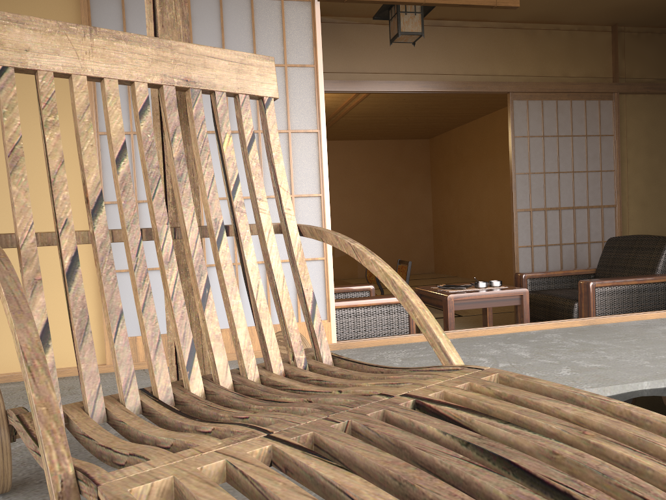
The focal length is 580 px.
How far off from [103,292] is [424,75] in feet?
12.9

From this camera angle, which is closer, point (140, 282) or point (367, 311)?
point (140, 282)

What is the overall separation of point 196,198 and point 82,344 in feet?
1.82

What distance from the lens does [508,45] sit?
4630 mm

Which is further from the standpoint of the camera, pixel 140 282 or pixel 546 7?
pixel 546 7

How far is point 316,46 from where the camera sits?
101 inches

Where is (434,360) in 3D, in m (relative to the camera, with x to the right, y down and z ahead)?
(0.41, 0.40, 2.33)

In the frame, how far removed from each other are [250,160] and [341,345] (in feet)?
4.95

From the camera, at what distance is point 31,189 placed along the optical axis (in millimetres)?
2347

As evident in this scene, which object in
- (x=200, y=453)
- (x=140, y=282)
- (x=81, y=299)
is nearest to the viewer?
(x=200, y=453)

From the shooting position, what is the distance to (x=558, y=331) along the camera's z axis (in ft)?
9.16

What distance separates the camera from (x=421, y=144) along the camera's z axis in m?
10.7

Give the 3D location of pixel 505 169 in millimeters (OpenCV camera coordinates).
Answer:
(2444, -1300, 8160)

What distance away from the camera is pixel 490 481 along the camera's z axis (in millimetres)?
563

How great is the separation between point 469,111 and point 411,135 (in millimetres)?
1968

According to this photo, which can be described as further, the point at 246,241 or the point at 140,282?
the point at 246,241

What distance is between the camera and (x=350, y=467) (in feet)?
2.07

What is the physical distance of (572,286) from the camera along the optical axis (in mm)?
4322

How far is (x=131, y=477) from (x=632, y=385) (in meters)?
1.77

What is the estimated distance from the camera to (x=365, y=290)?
3956 millimetres

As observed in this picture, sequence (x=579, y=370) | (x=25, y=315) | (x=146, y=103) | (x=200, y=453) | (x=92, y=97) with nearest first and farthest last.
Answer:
1. (x=200, y=453)
2. (x=25, y=315)
3. (x=146, y=103)
4. (x=579, y=370)
5. (x=92, y=97)

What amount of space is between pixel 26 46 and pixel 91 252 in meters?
1.50

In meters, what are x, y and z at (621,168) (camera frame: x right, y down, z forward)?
(2.46, -0.79, 4.91)
